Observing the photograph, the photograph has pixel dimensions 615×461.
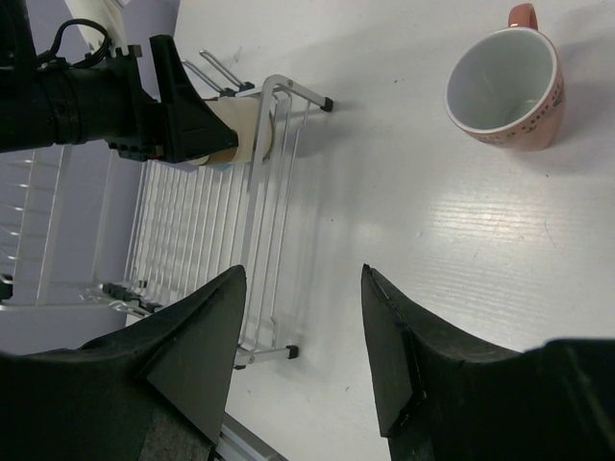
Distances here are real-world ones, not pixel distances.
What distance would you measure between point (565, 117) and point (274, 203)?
1.076 feet

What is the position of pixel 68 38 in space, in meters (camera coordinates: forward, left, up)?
(0.679, 0.448, 0.344)

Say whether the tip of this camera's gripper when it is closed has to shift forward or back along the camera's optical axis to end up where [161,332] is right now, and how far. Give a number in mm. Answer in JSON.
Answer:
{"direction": "back", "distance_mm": 67}

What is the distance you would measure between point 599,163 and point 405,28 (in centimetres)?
23.2

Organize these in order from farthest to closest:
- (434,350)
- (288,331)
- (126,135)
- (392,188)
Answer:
(288,331), (392,188), (126,135), (434,350)

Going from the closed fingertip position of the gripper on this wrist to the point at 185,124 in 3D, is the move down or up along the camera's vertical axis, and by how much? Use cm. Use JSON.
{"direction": "up", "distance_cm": 10.8}

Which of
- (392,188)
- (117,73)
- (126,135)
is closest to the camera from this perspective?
(117,73)

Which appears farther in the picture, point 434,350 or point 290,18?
point 290,18

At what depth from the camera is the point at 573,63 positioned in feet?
0.939

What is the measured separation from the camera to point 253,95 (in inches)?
17.60

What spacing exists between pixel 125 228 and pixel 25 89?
538mm

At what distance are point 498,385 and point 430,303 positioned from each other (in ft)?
1.028

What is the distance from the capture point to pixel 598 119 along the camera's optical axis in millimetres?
271

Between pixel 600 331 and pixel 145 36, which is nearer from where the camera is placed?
pixel 600 331

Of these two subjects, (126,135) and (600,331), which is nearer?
(600,331)

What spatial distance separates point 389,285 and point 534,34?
0.665 feet

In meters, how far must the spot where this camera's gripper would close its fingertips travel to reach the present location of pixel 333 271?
0.272

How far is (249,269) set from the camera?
0.515 meters

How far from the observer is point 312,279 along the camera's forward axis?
43.8 centimetres

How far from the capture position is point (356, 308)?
1.287 feet

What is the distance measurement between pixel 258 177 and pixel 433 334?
0.321 metres

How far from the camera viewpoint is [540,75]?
255mm

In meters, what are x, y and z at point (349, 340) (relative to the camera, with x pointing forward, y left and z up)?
(0.394, -0.035, -0.117)

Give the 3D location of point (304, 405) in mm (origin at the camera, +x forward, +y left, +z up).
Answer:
(424, 13, -200)

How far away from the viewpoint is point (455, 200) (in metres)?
0.336

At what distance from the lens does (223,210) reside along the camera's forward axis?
573 millimetres

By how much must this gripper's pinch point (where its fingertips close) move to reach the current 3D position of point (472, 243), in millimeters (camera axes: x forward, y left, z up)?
(172, -139, 5)
